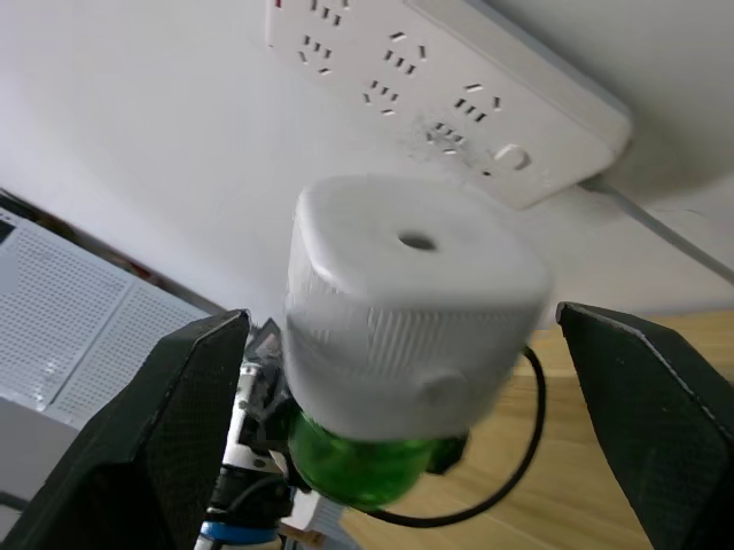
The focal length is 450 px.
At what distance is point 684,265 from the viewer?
296mm

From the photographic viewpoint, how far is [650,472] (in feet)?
0.226

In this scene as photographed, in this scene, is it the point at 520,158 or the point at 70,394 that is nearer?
the point at 520,158

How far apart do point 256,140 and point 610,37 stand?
31.0 centimetres

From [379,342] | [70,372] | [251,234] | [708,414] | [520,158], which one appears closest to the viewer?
[708,414]

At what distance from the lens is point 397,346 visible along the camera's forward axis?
83 millimetres

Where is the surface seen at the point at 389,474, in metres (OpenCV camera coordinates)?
(0.006, 0.051, 0.112)

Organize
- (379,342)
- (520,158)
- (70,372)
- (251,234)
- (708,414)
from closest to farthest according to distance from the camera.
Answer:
(708,414) → (379,342) → (520,158) → (251,234) → (70,372)

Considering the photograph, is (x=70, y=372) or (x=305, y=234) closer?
(x=305, y=234)

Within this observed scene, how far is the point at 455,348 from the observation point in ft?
0.282

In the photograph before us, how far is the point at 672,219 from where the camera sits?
0.265 meters

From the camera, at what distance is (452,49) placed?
195mm

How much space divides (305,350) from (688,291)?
0.332m

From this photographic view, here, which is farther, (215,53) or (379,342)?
(215,53)

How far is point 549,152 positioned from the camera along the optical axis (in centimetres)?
21.9

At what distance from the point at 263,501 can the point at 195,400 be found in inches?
10.05

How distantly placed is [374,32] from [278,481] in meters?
0.273

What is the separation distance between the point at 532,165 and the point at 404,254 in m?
0.170

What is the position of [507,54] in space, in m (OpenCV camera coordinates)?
(0.060, -0.093, 0.188)

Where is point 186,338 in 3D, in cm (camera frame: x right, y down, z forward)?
(-3.1, 1.1, 7.7)

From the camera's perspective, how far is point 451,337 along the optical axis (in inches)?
3.32

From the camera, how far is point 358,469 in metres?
0.111

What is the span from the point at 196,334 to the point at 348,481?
0.059m
